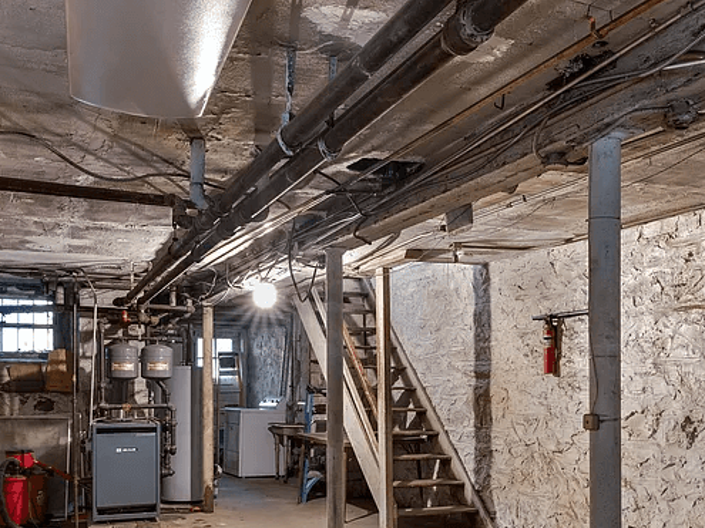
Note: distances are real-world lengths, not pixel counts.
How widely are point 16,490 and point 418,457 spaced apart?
331 centimetres

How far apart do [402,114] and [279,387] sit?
8.37m

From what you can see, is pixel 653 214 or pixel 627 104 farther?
pixel 653 214

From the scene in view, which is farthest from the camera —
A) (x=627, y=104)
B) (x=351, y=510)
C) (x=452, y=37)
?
(x=351, y=510)

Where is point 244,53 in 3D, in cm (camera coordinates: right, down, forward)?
(-32, -60, 234)

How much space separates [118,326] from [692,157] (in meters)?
5.62

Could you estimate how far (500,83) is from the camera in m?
2.63

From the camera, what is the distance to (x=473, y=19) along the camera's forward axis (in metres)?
1.73

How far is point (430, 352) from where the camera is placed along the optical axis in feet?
20.8

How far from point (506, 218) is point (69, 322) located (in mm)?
4593

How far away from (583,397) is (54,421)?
4803mm

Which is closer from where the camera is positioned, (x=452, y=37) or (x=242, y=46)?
(x=452, y=37)

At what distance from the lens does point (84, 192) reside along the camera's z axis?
3.61m

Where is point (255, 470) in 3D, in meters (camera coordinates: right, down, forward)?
(-1.25, 2.69, 9.45)

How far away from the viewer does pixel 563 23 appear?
7.25 ft

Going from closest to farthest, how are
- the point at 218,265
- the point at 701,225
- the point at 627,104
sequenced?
1. the point at 627,104
2. the point at 701,225
3. the point at 218,265

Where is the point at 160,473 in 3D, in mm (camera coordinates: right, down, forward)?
(-1685, 1852, 6418)

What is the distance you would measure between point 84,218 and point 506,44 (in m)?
2.99

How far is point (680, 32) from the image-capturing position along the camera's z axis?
2072 millimetres

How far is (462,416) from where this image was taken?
5.90 m

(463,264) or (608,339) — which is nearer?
(608,339)

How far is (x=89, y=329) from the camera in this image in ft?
23.6

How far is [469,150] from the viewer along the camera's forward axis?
2.93m
